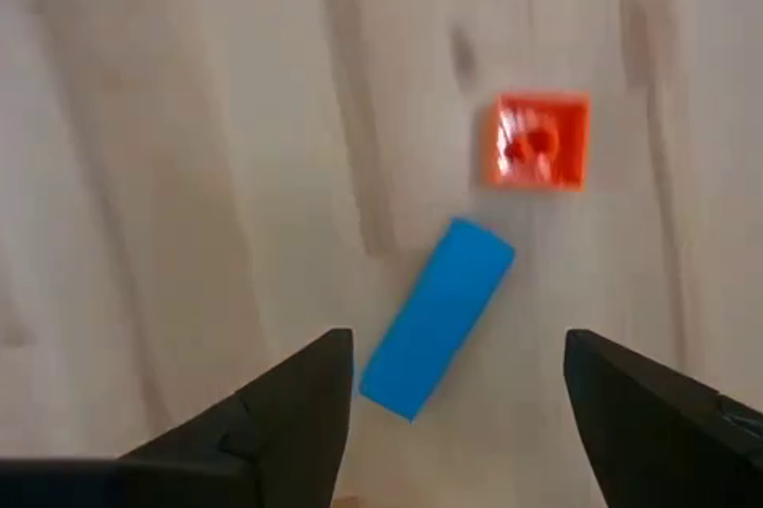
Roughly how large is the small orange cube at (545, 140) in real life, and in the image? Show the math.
Physical span ≈ 3.5 cm
Edges: (488, 138), (587, 143)
Span in pixels = √((587 − 488)² + (143 − 138)²) = 99 px
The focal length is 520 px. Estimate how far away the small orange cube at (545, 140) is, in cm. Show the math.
Depth = focal length × physical span ÷ span in pixels = 520 × 3.5 ÷ 99 = 18.4 cm
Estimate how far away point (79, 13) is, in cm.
18.3
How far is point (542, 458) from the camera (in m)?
0.217
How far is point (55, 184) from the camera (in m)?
0.190
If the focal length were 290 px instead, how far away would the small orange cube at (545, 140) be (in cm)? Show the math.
Depth = focal length × physical span ÷ span in pixels = 290 × 3.5 ÷ 99 = 10.3 cm
